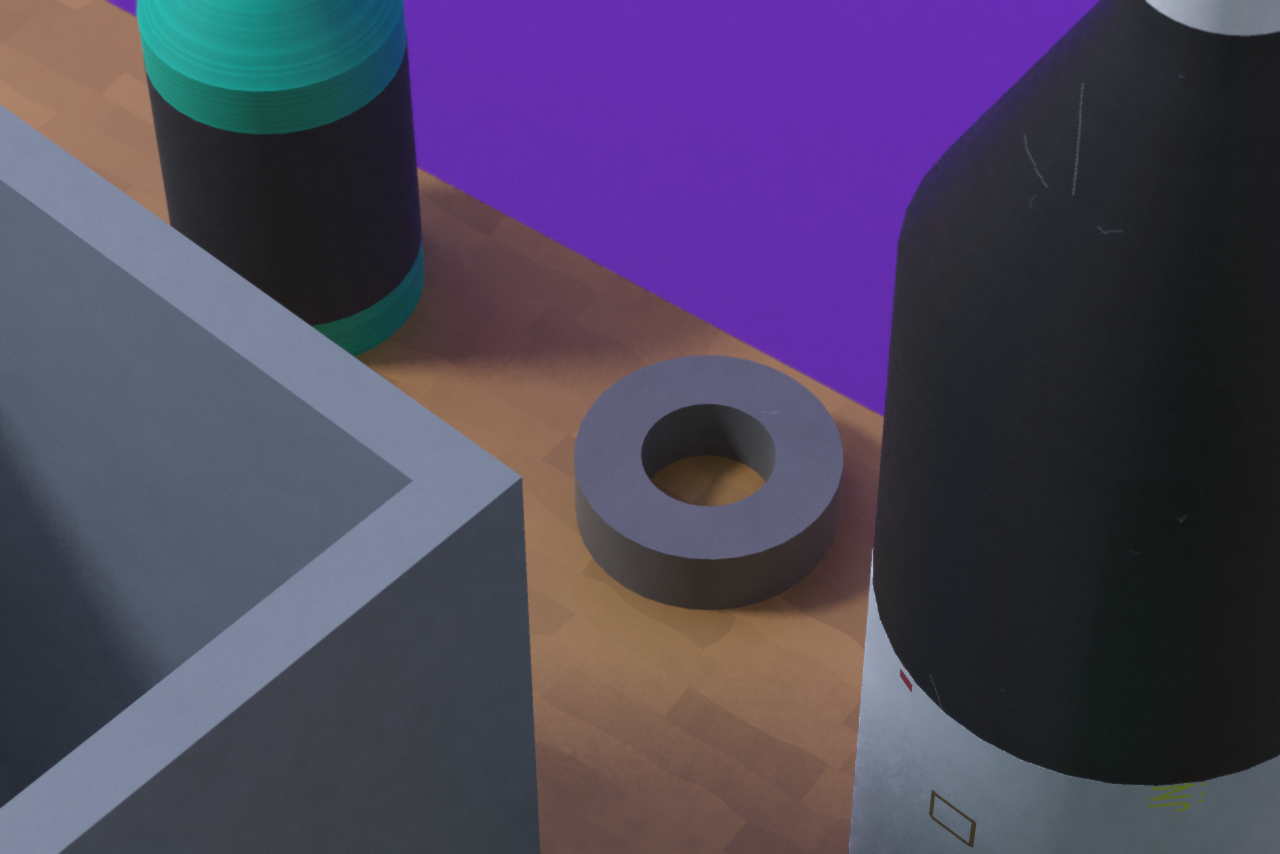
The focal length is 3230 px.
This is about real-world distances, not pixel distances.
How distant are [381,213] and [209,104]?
0.190 ft

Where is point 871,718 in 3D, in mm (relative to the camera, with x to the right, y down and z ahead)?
(42, 52, 580)

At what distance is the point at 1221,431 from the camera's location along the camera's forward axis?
0.47 metres

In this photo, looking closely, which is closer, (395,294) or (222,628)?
(222,628)

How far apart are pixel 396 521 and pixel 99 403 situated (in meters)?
0.10

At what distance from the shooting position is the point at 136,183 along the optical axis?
0.85 meters

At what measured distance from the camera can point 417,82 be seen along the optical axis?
131.8 cm

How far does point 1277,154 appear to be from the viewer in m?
0.46

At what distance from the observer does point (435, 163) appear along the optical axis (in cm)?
134.7

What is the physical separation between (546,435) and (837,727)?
11.1 centimetres

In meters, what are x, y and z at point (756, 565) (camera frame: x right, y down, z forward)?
(0.027, 0.032, 0.747)

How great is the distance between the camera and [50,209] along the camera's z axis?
534 millimetres

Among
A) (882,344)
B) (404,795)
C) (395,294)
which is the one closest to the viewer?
(404,795)

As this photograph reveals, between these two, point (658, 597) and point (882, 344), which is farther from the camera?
point (882, 344)

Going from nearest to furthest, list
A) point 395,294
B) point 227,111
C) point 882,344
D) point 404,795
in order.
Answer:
1. point 404,795
2. point 227,111
3. point 395,294
4. point 882,344

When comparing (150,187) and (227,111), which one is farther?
(150,187)

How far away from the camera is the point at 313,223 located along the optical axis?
77.1cm

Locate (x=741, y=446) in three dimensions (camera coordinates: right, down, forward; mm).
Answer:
(25, 5, 782)

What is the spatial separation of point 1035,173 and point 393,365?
353 mm

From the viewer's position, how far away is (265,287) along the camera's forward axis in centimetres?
78.6

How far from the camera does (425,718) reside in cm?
51.3

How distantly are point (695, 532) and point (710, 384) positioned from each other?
4.6cm

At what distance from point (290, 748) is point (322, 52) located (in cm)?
28.7
